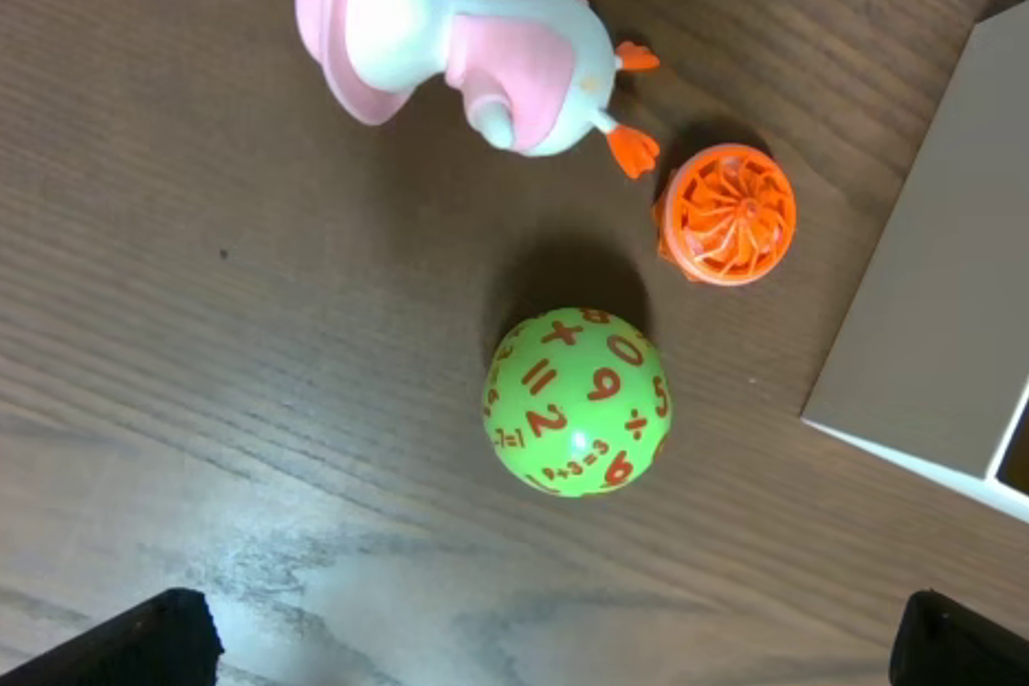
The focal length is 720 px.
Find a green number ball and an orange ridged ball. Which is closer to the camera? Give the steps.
Green number ball: pixel (579, 399), depth: about 22.1 cm
Orange ridged ball: pixel (728, 209), depth: about 26.3 cm
Comparison: 22.1 < 26.3
Closer: green number ball
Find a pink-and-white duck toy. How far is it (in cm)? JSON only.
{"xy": [460, 58], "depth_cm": 22.3}
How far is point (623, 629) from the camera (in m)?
0.30
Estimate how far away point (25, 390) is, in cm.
25.0
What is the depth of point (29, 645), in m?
0.26
